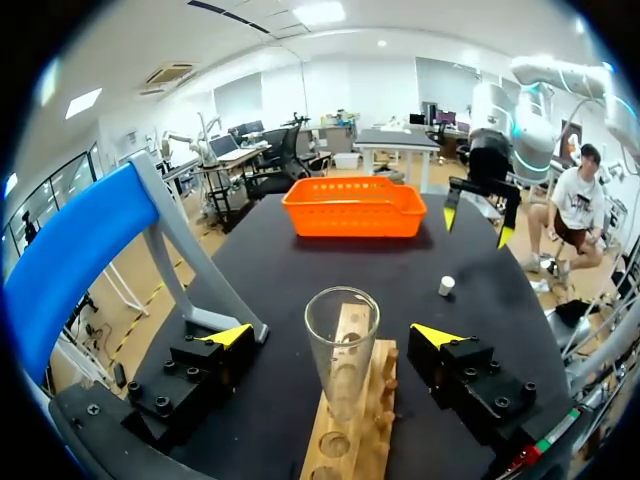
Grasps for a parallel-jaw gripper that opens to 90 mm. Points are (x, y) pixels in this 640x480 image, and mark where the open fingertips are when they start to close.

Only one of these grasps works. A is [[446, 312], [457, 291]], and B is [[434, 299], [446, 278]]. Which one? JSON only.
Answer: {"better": "B", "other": "slips"}

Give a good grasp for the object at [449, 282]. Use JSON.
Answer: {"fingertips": [[433, 285], [456, 295]]}

